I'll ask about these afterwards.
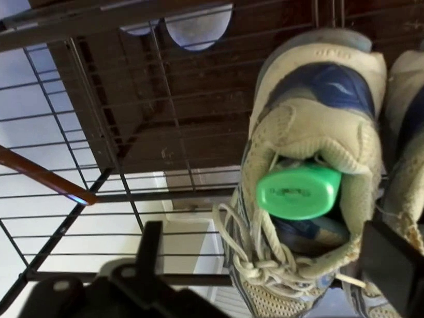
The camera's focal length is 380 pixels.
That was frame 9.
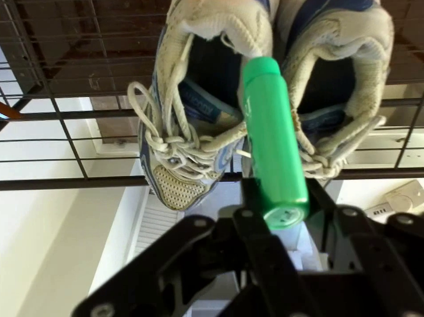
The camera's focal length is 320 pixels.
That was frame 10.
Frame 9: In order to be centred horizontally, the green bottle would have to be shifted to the left.
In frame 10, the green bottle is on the right.
